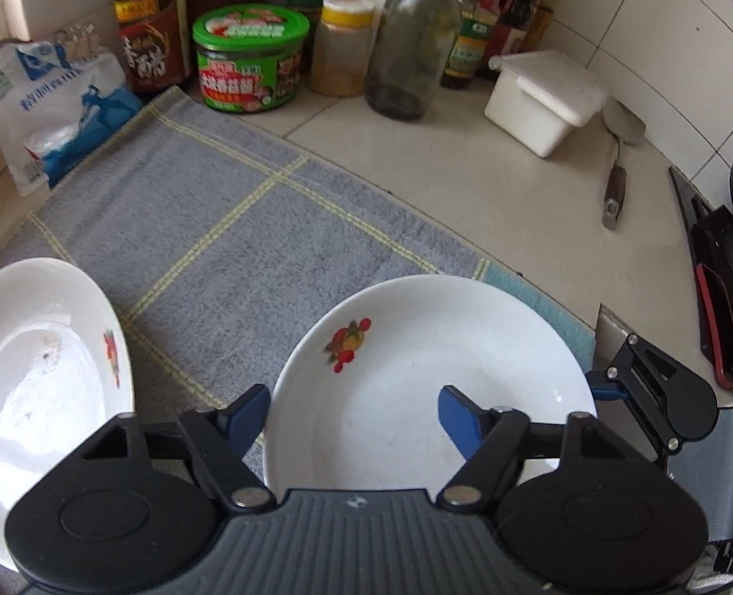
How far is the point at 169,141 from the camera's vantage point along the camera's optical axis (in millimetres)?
242

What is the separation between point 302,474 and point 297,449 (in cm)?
1.1

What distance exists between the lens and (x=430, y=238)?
237 mm

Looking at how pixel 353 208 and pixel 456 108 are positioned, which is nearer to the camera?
pixel 353 208

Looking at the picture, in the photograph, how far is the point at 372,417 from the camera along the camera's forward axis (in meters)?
0.169

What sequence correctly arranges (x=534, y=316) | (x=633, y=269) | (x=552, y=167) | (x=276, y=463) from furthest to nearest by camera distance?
(x=552, y=167) → (x=633, y=269) → (x=534, y=316) → (x=276, y=463)

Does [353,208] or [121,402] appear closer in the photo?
[121,402]

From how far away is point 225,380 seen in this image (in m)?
0.170

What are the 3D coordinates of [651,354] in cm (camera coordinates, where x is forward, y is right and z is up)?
(16.2, 17.0, -3.3)

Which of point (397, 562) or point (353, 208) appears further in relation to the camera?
point (353, 208)

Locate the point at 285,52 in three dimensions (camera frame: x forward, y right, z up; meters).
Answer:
(0.235, -0.063, 0.197)

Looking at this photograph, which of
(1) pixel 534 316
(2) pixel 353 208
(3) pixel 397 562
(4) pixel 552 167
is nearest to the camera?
(3) pixel 397 562

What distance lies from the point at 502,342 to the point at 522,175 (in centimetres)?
20.1

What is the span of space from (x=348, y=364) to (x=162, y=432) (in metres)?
0.102

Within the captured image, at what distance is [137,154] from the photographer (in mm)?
231

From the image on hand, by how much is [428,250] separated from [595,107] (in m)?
0.274

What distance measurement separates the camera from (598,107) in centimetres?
29.2

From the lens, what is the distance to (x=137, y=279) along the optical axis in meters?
0.187

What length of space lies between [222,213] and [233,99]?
0.393ft

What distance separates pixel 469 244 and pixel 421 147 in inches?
4.09

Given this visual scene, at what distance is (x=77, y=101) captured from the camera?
0.614 ft

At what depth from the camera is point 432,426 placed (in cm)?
17.3

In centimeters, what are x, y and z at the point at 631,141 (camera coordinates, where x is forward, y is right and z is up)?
(43.4, 44.3, 25.9)
